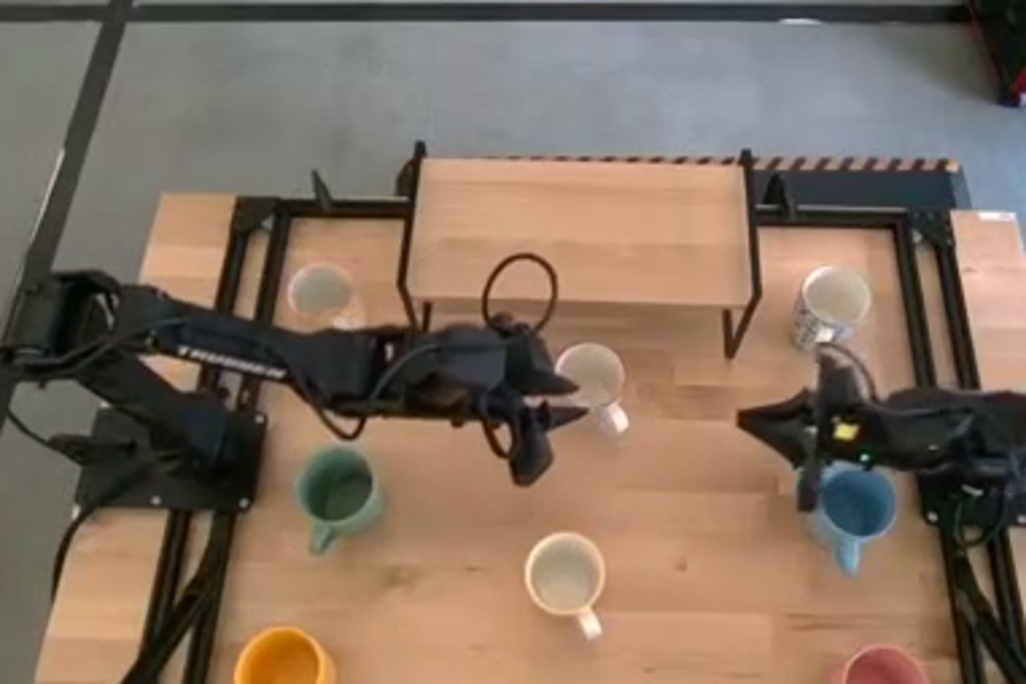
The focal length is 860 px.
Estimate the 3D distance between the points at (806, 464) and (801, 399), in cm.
8.9
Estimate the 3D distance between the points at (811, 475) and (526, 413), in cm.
28.7
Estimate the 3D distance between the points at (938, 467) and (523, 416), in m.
0.422
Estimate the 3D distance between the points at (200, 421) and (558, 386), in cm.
38.0
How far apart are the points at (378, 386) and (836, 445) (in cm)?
46.7
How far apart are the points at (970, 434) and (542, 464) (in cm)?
41.7
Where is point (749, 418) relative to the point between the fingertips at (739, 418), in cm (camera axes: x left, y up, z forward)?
-1.2, 0.0, 0.1
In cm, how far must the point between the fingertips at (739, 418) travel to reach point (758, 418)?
2.0
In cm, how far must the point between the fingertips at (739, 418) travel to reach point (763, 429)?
3.4
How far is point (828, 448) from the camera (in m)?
0.893
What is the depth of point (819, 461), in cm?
85.7
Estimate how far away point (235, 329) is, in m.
0.722
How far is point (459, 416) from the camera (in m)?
0.833
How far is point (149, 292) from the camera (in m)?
0.688
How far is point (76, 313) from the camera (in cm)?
70.2
